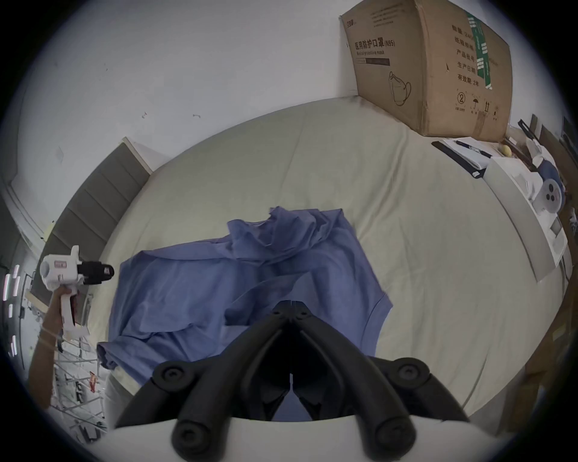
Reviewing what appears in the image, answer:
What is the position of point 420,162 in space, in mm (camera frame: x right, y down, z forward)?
(288, -150, 284)

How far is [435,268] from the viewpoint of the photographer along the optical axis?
17.1 cm

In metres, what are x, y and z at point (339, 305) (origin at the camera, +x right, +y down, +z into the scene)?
(0.055, 0.081, 0.170)

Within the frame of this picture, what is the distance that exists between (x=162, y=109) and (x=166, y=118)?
7.5 cm

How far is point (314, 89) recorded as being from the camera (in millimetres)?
704

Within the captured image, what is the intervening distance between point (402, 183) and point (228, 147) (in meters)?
0.614

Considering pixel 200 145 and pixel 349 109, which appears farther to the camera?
pixel 200 145

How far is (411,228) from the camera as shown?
0.213 meters

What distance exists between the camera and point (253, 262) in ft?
0.758

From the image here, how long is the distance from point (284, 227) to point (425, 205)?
0.779ft

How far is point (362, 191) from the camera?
0.278m

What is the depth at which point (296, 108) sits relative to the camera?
2.337 ft

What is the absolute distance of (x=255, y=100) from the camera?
2.426 ft

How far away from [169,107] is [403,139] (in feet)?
3.870

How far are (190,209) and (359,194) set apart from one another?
0.408m

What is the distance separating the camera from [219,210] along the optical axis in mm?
359

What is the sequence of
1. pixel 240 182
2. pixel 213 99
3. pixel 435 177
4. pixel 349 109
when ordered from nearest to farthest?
pixel 435 177 → pixel 240 182 → pixel 349 109 → pixel 213 99

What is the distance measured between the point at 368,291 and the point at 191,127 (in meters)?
1.179

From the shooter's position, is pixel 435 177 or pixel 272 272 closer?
pixel 272 272

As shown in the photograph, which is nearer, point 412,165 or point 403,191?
point 403,191

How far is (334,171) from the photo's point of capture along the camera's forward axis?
1.079 ft

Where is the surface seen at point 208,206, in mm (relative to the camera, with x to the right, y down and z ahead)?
(-193, -59, 383)

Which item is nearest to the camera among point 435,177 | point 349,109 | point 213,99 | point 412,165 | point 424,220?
point 424,220
